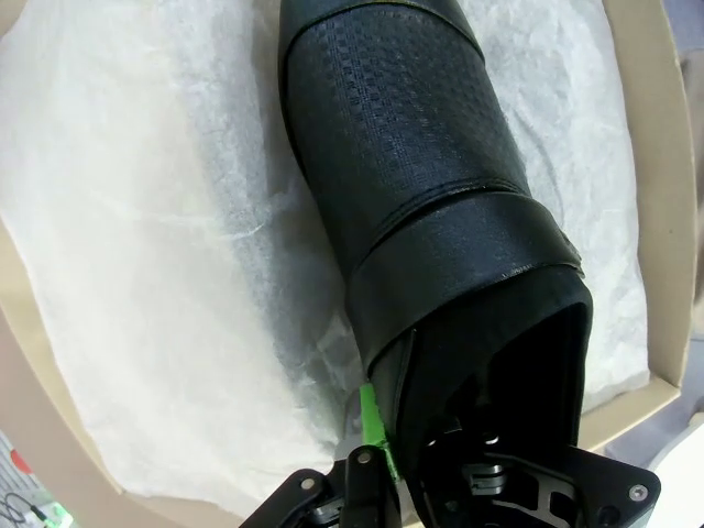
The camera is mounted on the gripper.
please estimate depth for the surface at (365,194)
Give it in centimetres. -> Approx. 10.4 centimetres.
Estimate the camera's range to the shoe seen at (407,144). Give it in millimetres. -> Approx. 99 millimetres.
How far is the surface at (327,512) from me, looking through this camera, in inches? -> Approx. 3.7 inches.
